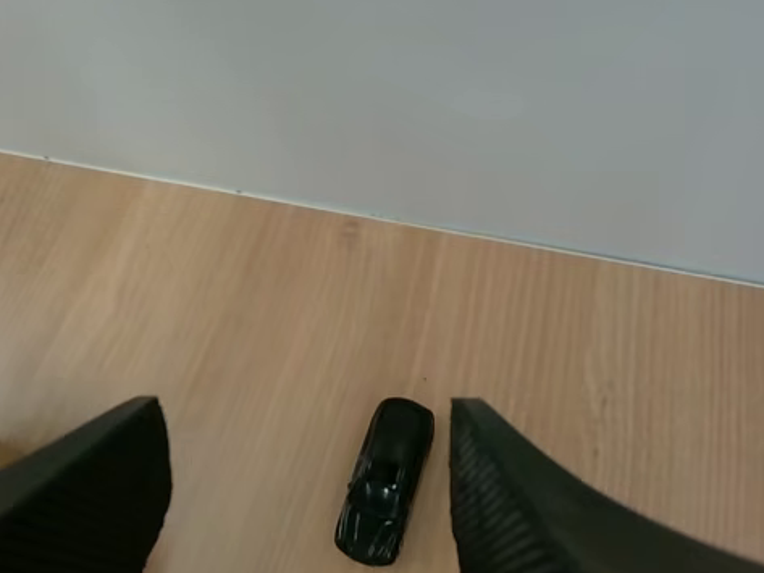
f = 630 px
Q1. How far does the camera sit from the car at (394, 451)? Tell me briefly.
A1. Looking through the camera, the car at (394, 451) is about 261 mm away.

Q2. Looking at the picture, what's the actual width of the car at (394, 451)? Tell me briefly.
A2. In reality, the car at (394, 451) is 27 mm wide.

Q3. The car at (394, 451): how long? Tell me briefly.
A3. The true length of the car at (394, 451), not its pixel size, is 68 mm.

